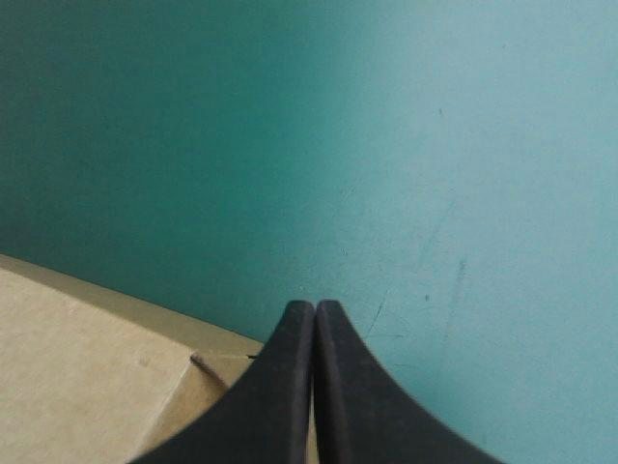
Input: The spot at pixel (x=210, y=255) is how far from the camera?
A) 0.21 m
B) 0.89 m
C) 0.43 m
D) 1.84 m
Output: C
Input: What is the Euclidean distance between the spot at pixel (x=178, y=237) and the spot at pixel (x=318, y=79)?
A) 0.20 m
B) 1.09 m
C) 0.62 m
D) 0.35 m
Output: A
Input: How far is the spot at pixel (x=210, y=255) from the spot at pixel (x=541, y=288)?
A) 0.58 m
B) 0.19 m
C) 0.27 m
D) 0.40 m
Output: C
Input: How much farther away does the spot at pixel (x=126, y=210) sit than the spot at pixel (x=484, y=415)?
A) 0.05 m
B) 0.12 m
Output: B
